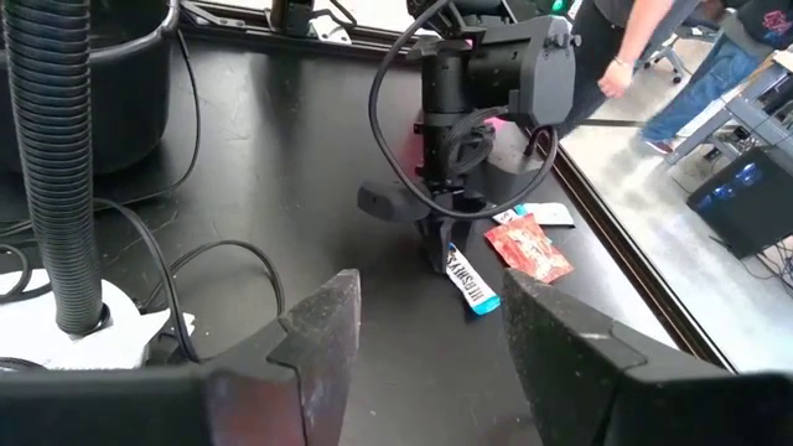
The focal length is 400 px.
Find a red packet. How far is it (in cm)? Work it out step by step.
Position in the image: (518, 240)
Endpoints: (507, 224), (551, 281)
Size in the image = sqrt((551 - 507)^2 + (281 - 224)^2) = 72 px
Actual size ≈ 8.1 cm
Distance from the camera = focal length * actual size / size in the image = 400 * 8.1 / 72 = 45.0 cm
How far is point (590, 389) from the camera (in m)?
0.07
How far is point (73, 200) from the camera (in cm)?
16.4
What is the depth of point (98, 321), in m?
0.24
